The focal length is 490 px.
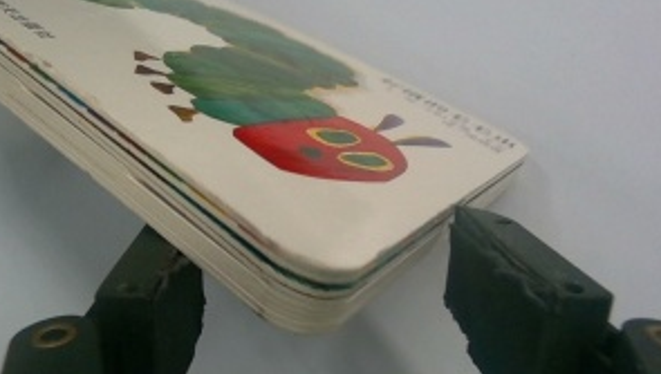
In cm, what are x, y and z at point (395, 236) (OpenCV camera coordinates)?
(1.1, 0.8, 8.2)

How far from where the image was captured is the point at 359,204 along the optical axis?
0.087m

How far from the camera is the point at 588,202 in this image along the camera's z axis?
0.168m

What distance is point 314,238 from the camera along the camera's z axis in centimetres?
7.3

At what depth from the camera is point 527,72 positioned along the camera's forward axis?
0.205 meters

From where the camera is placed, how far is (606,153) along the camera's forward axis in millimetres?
180

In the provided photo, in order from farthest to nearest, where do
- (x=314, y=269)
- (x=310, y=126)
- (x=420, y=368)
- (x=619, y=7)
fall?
(x=619, y=7) → (x=420, y=368) → (x=310, y=126) → (x=314, y=269)

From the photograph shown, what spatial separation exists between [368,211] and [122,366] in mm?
47

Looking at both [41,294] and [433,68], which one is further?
[433,68]

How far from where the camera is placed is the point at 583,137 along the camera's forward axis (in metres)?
0.184

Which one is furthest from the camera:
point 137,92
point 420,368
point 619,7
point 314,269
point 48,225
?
point 619,7

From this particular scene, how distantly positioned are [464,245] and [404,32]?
0.155 m

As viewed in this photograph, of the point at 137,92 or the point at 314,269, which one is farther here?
the point at 137,92

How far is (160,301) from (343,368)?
8.6 cm

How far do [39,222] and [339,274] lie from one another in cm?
15.5

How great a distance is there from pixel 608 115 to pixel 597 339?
142mm

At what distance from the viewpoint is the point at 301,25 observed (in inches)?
9.14

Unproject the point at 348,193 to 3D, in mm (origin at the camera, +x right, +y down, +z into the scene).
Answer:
(3, 1, 89)

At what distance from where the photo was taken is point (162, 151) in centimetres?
7.8

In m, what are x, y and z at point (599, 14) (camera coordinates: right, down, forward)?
(0.113, -0.073, 0.222)

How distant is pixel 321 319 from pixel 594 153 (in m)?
0.145

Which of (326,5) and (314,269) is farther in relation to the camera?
(326,5)

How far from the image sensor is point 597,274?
0.154 metres
